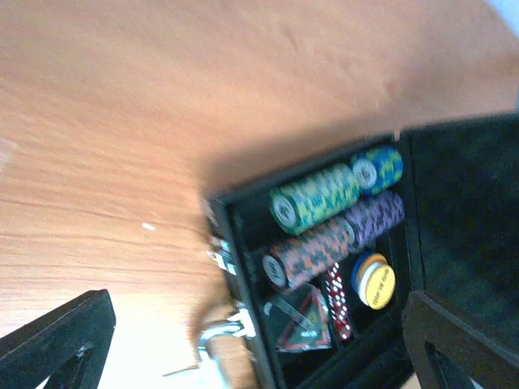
whats the distance to the case near (452, 247) from the gripper fingers
[1] 0.316 m [2] 0.187 m [3] 0.111 m
Answer: [1] 0.316 m
Robot self-check: advance 0.079 m in gripper direction; still short of the yellow disc near (381, 283)?
[1] Yes [2] No
Answer: [1] Yes
What's the lateral misalignment of the yellow disc near (381, 283) relative to the jaws?
[1] 0.131 m to the right [2] 0.131 m to the left
Answer: [1] 0.131 m to the right
